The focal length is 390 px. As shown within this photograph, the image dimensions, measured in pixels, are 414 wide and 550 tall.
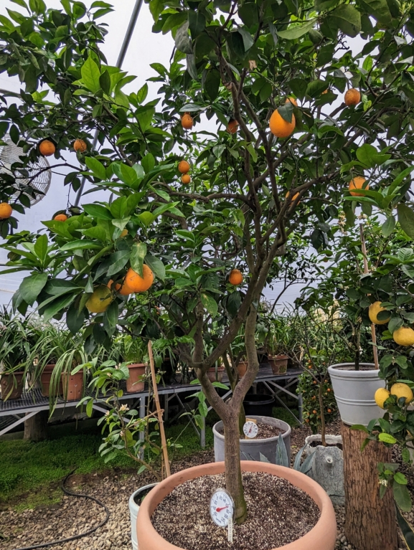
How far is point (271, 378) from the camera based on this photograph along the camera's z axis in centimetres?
326

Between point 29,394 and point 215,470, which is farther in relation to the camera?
point 29,394

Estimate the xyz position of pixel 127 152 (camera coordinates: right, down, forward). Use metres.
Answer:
(-0.23, -0.35, 1.09)

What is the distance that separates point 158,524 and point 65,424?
244 cm

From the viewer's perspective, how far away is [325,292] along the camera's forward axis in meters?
1.94

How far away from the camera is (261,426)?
87.2 inches

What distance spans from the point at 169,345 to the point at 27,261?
3.36ft

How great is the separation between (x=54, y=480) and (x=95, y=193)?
2237 millimetres

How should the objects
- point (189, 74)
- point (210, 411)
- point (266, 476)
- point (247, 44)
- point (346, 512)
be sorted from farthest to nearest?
point (210, 411), point (346, 512), point (266, 476), point (189, 74), point (247, 44)

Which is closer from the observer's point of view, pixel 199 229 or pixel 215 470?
pixel 199 229

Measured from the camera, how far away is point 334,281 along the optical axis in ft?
6.11

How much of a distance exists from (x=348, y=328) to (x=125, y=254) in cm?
188

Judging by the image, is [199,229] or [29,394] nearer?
[199,229]

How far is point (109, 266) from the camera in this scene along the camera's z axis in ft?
1.93

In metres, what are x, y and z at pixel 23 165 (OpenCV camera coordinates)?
(-0.60, -0.36, 1.28)

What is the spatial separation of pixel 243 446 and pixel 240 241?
1230 millimetres

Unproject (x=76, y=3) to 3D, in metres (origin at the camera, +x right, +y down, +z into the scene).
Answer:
(-0.40, -0.83, 1.14)

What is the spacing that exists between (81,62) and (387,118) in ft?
3.12

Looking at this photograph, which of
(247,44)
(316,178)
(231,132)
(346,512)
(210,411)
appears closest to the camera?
(247,44)

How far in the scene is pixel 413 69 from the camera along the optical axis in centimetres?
92

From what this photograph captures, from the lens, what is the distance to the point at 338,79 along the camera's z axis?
2.91 ft

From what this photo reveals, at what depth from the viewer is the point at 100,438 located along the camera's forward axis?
9.92ft

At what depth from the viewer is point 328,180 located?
99cm
